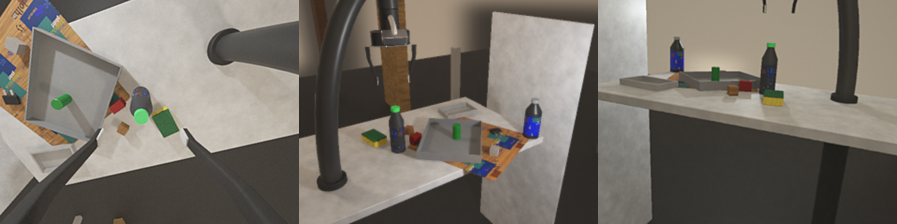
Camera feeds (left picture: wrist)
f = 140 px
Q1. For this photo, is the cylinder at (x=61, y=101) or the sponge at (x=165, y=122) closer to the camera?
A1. The cylinder.

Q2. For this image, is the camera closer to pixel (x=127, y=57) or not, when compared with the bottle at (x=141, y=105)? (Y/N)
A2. N.

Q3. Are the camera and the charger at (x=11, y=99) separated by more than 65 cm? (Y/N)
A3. N.

